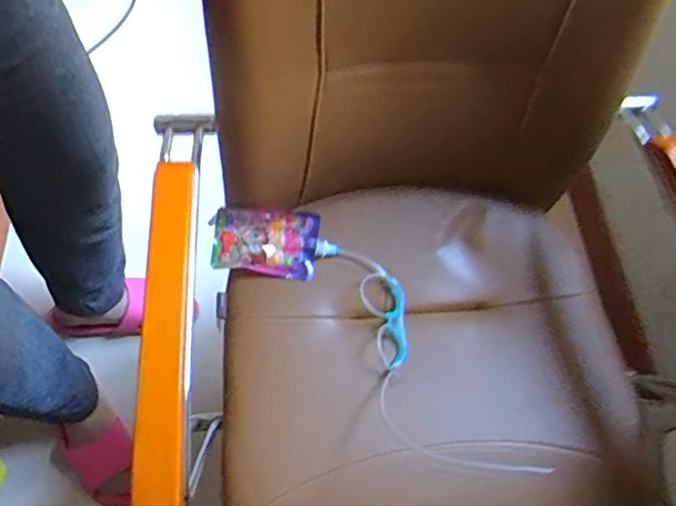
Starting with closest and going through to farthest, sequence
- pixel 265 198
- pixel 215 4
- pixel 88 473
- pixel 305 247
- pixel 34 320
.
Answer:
pixel 215 4, pixel 265 198, pixel 305 247, pixel 34 320, pixel 88 473

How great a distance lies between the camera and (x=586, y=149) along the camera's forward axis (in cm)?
71.2

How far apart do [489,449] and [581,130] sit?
41.2cm

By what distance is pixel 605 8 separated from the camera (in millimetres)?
561

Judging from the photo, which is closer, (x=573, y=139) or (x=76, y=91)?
(x=76, y=91)

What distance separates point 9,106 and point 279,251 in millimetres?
329

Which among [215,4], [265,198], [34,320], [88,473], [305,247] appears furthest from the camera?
[88,473]

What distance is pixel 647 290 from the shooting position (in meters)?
1.063

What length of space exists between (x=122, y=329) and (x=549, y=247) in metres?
0.785

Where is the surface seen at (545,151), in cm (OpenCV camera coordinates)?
(29.0, -14.3, 76.7)

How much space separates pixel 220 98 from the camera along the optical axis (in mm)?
525

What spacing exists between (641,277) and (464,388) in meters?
0.634

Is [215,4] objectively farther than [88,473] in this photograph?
No

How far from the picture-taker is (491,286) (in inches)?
27.33

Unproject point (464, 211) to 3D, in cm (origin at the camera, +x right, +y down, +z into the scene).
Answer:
(16.6, -5.4, 72.0)

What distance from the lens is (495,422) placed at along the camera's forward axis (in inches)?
24.34

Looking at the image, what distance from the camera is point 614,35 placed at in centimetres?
57.4

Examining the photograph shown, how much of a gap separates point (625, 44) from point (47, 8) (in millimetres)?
593

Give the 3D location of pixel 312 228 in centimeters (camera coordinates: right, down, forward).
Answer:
(-3.1, -3.0, 67.0)

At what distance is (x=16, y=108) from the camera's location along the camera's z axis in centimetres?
58.4

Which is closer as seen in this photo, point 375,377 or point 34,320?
point 375,377

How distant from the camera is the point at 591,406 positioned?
0.638m

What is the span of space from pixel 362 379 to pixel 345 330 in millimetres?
63
